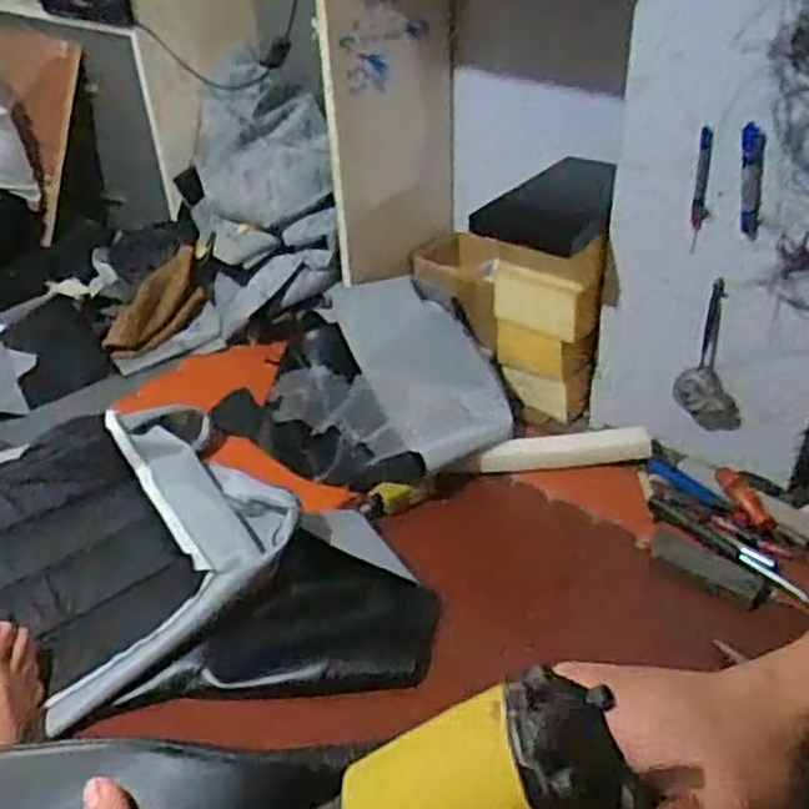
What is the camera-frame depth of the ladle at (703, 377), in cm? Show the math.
Edge pixels: (714, 281), (732, 431)
Physical size parallel to the image plane: about 21.8 cm
Size in the image = sqrt((732 - 714)^2 + (431 - 281)^2) = 151 px
Focal length: about 840 px
Distance from the camera = focal length * physical size / size in the image = 840 * 21.8 / 151 = 121.3 cm
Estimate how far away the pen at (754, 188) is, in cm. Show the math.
Edge pixels: (753, 122), (752, 240)
Physical size parallel to the image plane: about 15.3 cm
Size in the image = sqrt((753 - 752)^2 + (240 - 122)^2) = 118 px
Distance from the camera = focal length * physical size / size in the image = 840 * 15.3 / 118 = 108.9 cm
